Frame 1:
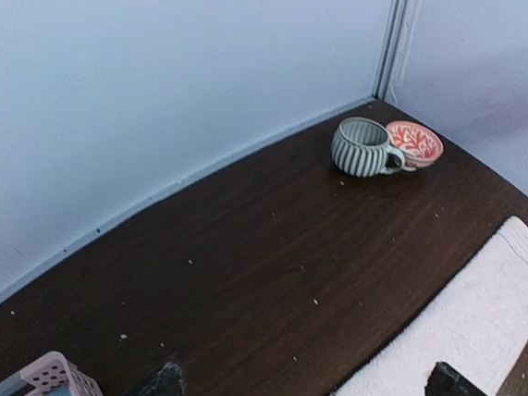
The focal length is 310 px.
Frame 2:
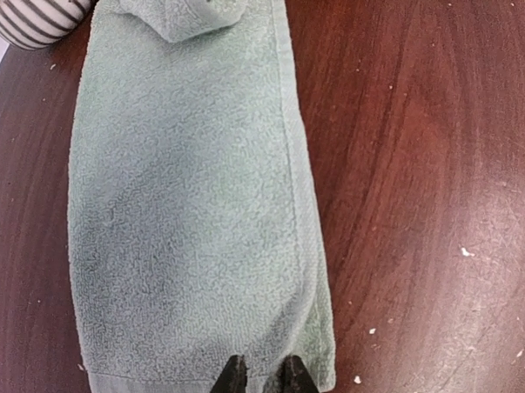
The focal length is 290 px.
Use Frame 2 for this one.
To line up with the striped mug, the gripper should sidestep left.
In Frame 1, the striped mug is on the right.
